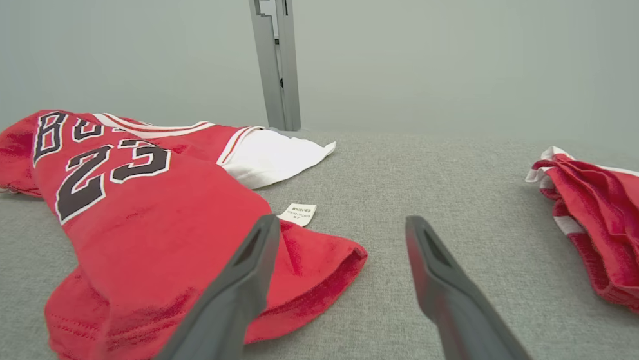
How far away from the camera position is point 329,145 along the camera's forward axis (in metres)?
0.358

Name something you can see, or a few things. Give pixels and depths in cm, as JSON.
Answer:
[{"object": "jersey", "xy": [138, 226], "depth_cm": 20.5}]

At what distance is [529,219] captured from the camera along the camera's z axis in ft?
0.831

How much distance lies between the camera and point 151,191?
0.225 meters

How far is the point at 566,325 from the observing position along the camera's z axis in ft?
0.573

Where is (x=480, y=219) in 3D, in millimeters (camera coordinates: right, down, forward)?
(132, 32, 253)

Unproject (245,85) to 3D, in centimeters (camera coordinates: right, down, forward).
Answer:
(-15.8, -20.2, 69.7)

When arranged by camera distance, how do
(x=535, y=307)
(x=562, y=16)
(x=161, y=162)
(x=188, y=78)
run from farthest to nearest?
1. (x=188, y=78)
2. (x=562, y=16)
3. (x=161, y=162)
4. (x=535, y=307)

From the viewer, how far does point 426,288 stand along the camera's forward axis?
0.082 meters

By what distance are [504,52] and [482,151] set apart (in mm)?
363

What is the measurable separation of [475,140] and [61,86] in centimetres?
88.6

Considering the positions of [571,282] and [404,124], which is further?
[404,124]

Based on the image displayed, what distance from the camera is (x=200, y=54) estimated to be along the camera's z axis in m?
0.673

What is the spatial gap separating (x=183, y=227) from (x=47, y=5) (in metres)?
0.756

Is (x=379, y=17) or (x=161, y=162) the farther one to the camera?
(x=379, y=17)

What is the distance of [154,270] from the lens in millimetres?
178

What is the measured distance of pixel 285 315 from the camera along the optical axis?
0.554ft

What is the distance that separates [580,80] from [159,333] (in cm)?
80.0
